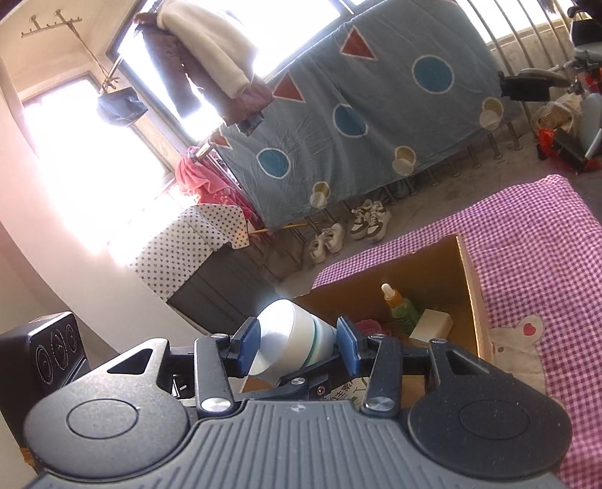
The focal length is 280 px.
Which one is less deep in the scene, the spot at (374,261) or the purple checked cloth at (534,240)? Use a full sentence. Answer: From the camera's viewpoint, the closer of the spot at (374,261) and the purple checked cloth at (534,240) is the purple checked cloth at (534,240).
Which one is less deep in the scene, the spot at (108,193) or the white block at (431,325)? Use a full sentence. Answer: From the camera's viewpoint, the closer of the spot at (108,193) and the white block at (431,325) is the white block at (431,325).
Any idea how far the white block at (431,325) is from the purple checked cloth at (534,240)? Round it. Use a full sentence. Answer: The white block at (431,325) and the purple checked cloth at (534,240) sit about 20cm from each other.
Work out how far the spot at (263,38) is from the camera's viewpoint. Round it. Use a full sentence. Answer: The z-distance from the camera to the spot at (263,38) is 124cm.
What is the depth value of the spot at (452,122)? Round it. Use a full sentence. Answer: The spot at (452,122) is at a depth of 112cm.
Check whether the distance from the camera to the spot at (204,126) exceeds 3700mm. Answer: Nope
